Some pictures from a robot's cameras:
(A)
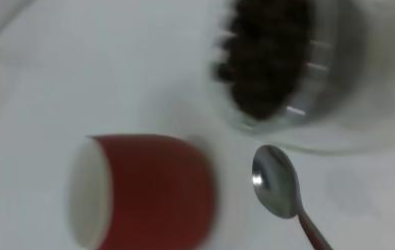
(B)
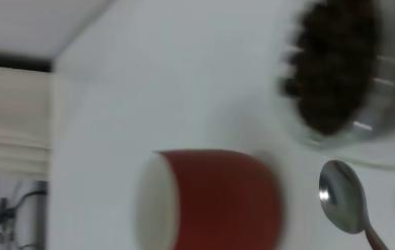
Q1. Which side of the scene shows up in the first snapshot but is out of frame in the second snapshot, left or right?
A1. Right.

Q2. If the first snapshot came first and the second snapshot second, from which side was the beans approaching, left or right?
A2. Left.

